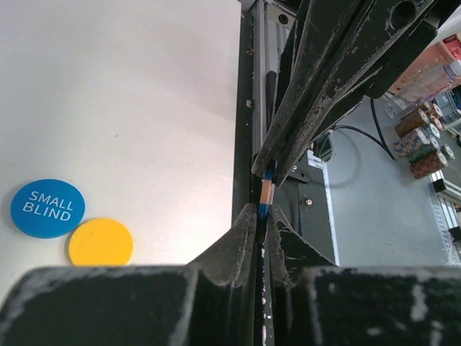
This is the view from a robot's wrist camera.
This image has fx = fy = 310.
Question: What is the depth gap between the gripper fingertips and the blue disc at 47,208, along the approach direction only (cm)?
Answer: 5.5 cm

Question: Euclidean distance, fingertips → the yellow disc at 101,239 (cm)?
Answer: 18.3 cm

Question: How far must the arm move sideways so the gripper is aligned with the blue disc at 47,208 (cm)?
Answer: Left 17.5 cm

